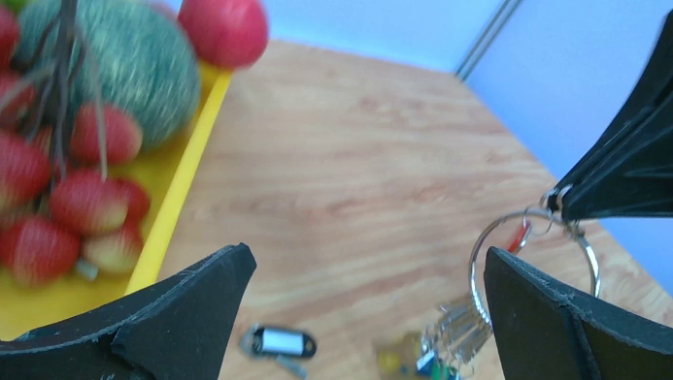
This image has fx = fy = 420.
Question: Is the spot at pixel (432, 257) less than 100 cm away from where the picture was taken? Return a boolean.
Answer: True

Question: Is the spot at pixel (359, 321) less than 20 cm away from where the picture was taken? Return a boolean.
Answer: False

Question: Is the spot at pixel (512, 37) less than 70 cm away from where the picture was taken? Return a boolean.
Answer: False

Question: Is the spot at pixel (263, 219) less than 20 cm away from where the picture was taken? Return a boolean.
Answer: False

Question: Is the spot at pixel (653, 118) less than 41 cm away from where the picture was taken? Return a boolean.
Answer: True

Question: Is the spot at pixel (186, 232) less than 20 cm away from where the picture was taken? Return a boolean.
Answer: False

